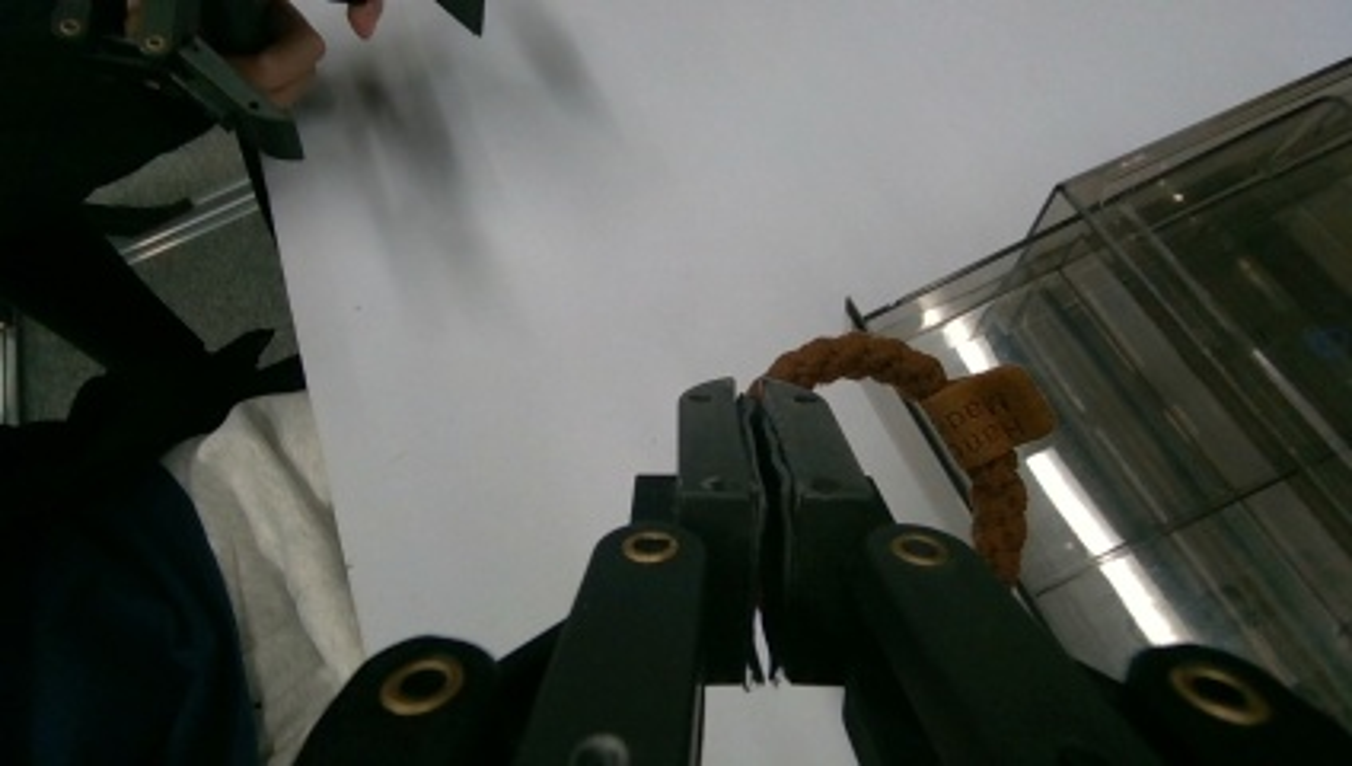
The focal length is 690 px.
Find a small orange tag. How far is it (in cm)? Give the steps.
Location: (986, 410)
Edge pixels: (942, 434), (1038, 389)
Apparent size = √((1038 − 942)² + (434 − 389)²) = 106 px
Real size ≈ 1.4 cm
Depth = focal length × real size ÷ apparent size = 690 × 1.4 ÷ 106 = 9.1 cm
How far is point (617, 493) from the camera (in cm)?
26.5
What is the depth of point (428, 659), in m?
0.06
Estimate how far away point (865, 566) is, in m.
0.07
